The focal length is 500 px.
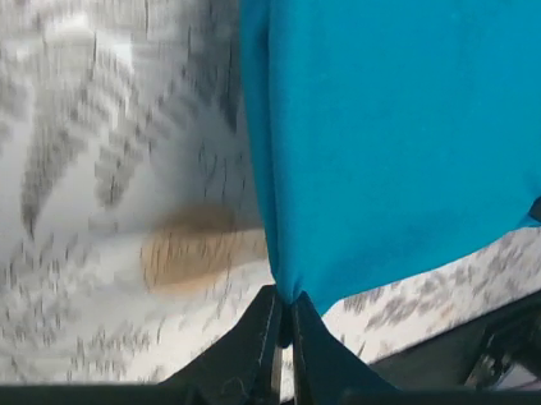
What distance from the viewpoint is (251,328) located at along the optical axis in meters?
0.10

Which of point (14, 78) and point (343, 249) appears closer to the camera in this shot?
point (14, 78)

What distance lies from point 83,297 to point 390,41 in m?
0.13

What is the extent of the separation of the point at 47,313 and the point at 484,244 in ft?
0.68

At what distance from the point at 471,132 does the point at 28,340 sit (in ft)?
0.63

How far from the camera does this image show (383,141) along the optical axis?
18.9 centimetres

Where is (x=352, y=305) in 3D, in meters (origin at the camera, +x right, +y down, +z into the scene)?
(0.044, 0.055, 0.264)

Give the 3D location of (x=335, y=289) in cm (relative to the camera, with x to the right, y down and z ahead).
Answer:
(2.6, 3.4, 19.5)

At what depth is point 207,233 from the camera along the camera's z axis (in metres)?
0.18

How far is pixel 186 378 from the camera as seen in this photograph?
7.9 cm

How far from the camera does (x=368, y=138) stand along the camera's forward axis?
18.4 cm

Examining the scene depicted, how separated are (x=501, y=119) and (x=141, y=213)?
169 mm

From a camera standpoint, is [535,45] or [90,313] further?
[535,45]

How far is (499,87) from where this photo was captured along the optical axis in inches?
8.65

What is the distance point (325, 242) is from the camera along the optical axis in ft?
0.60

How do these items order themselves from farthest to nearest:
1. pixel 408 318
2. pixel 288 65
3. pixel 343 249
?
pixel 408 318, pixel 343 249, pixel 288 65

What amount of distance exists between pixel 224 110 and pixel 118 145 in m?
0.03

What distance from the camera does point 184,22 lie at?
0.14 m

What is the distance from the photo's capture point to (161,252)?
6.69 inches

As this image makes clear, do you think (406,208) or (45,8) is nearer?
(45,8)

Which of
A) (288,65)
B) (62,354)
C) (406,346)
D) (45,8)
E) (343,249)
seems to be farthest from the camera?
(406,346)

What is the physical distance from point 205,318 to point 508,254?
0.849 ft

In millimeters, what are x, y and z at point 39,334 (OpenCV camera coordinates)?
(-73, 42, 157)
